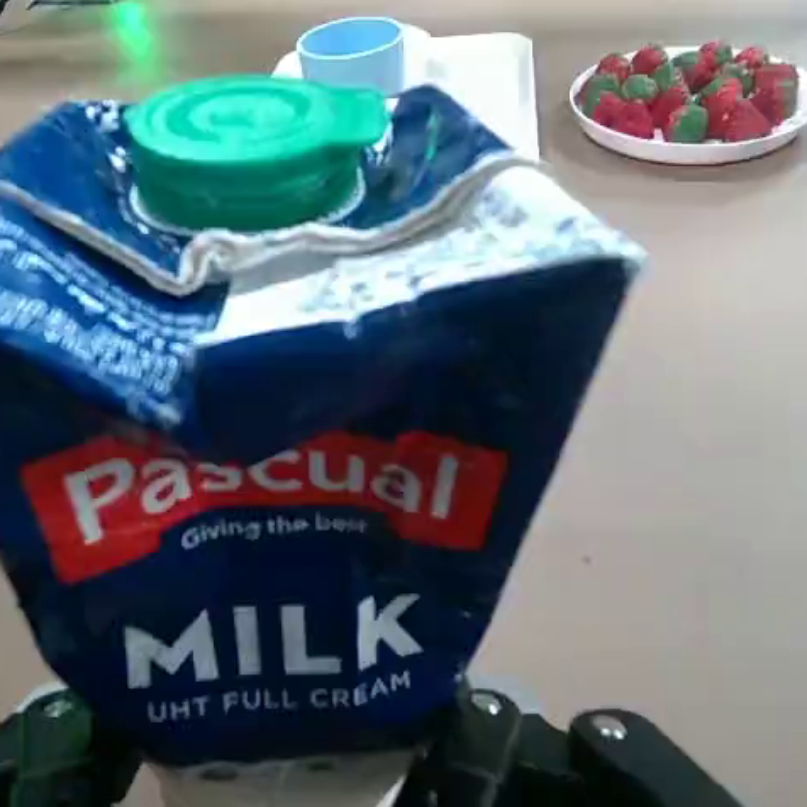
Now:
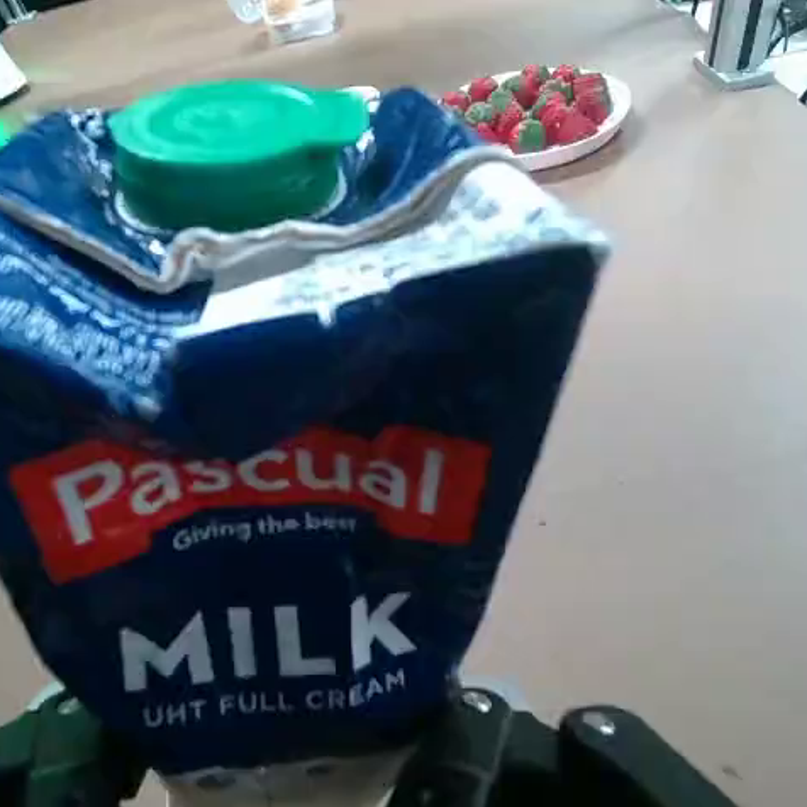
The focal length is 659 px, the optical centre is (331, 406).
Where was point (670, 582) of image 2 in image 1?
[716, 655]
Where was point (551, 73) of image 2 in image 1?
[735, 56]
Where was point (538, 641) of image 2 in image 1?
[549, 677]
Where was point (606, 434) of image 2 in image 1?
[686, 473]
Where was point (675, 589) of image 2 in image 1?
[720, 664]
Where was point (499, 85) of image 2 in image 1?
[669, 59]
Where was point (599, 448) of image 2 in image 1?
[675, 486]
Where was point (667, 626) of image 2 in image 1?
[699, 703]
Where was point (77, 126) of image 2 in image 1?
moved
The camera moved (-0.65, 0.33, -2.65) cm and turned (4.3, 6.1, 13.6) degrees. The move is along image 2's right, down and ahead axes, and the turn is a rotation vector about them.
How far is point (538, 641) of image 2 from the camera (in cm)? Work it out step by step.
Match in image 1: (549, 677)
Lens distortion: small
Without the rotation = (549, 677) rotated by (-4.3, -6.1, -13.6) degrees = (542, 674)
Parallax in y = 674 - 641 = 33 px
Pixels from centre = 674 - 406 = 268 px
Depth = (focal length × move down - pixels from centre × move ahead) / parallax = (659 × 0.33 - 268 × (-2.65)) / 33 = (217.47 - (-710.2)) / 33 = 927.67 / 33 = 28.1 cm
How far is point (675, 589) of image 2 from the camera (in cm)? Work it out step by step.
Match in image 1: (720, 664)
Lens distortion: small
Without the rotation = (720, 664) rotated by (-4.3, -6.1, -13.6) degrees = (692, 616)
Parallax in y = 616 - 589 = 27 px
Pixels from centre = 616 - 406 = 210 px
Depth = (focal length × move down - pixels from centre × move ahead) / parallax = (659 × 0.33 - 210 × (-2.65)) / 27 = (217.47 - (-556.5)) / 27 = 773.97 / 27 = 28.7 cm
